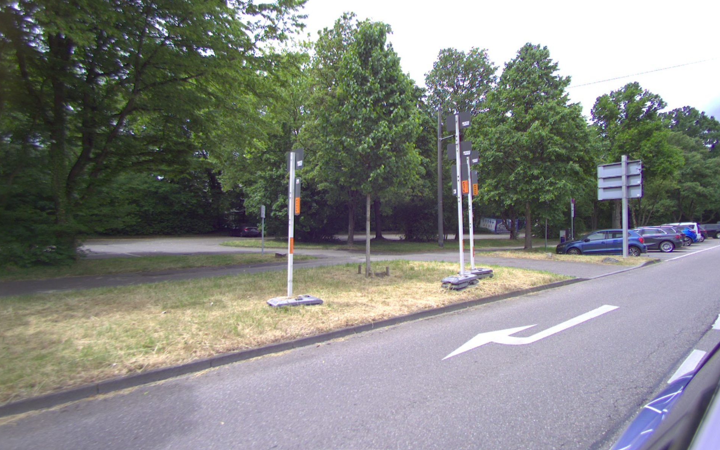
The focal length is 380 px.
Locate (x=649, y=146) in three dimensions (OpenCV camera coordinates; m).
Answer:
(22.38, -5.88, 29.17)

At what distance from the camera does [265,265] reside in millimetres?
13156

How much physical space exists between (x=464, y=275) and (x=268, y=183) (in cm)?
1830

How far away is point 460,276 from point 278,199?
17.7 meters

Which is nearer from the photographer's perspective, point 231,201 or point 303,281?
point 303,281

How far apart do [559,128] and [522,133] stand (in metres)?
2.29

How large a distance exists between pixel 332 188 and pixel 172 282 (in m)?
12.1

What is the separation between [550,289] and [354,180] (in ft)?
17.7

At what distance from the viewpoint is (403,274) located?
1013 cm

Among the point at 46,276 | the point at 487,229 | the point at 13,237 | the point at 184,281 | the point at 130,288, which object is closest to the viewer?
the point at 130,288

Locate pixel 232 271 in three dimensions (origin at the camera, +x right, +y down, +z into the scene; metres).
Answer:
(-3.89, 1.37, 11.44)

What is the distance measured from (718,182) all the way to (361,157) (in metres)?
50.8

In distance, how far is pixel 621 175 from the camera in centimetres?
1729

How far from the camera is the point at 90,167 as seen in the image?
11.8 metres

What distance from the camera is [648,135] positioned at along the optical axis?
31.4 m

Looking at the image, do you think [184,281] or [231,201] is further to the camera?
[231,201]

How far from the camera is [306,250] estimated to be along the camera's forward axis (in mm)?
20266

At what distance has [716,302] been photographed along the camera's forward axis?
7.45m

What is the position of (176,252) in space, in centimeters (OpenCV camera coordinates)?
(-849, 125, 1726)

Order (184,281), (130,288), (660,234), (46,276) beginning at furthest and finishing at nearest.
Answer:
(660,234), (46,276), (184,281), (130,288)

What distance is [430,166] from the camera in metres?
27.2

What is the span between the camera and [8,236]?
35.2 ft
